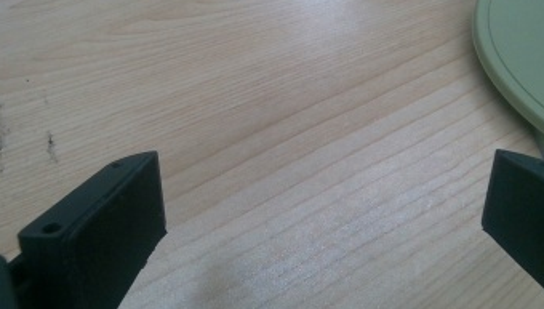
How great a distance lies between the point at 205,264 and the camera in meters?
0.13

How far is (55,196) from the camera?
14.5 cm

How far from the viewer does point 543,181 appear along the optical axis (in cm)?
6.8

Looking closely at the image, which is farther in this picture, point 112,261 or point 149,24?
point 149,24

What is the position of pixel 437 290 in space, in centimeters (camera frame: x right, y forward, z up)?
(5.7, 11.7, -4.6)

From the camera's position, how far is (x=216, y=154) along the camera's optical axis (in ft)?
0.49

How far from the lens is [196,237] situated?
13.2 centimetres

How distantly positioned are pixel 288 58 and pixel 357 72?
36 mm

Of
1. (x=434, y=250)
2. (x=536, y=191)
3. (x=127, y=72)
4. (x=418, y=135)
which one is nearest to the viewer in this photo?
(x=536, y=191)

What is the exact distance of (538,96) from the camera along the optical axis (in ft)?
0.46

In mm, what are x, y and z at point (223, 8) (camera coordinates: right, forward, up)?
(-28, 199, 84)

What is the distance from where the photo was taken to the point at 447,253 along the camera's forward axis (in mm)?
123

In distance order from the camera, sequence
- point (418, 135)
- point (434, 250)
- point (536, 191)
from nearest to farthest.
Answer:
point (536, 191) → point (434, 250) → point (418, 135)

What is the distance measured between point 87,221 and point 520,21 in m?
0.20

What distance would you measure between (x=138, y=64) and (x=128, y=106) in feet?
0.09

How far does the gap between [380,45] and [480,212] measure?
0.10 meters

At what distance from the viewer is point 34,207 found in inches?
5.63

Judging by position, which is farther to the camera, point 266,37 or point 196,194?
point 266,37

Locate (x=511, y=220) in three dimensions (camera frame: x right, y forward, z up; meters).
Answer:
(0.055, 0.077, -0.015)

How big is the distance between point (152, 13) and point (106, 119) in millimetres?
75

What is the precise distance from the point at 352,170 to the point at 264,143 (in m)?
0.04

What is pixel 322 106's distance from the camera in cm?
15.9

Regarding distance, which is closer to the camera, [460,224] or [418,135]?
[460,224]
